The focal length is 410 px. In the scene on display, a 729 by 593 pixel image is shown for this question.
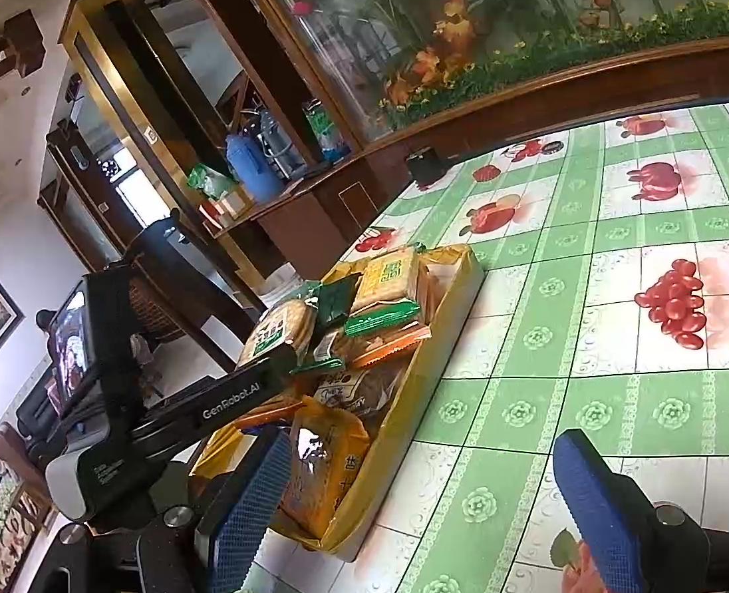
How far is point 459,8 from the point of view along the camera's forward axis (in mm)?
1053

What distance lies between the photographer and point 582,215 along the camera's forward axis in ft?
1.222

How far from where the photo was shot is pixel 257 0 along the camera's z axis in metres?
1.265

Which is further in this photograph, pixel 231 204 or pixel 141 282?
pixel 231 204

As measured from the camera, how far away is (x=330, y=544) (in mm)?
216

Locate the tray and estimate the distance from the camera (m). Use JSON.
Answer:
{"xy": [442, 324], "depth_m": 0.320}

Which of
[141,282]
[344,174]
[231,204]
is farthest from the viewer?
[231,204]

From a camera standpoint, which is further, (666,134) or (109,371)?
(666,134)

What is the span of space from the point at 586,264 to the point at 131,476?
0.354m

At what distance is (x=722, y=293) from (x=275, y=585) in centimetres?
38.2

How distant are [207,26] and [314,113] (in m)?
3.630

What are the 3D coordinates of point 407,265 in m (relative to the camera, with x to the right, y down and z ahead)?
(0.035, -0.025, 0.337)

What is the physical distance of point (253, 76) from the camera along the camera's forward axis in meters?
1.514

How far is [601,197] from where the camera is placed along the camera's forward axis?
0.378m

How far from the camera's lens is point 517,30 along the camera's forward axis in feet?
3.441

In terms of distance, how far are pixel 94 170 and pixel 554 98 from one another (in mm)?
3762

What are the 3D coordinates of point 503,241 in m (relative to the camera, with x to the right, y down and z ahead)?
(0.147, -0.060, 0.419)

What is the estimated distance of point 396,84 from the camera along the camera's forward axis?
136.8 centimetres
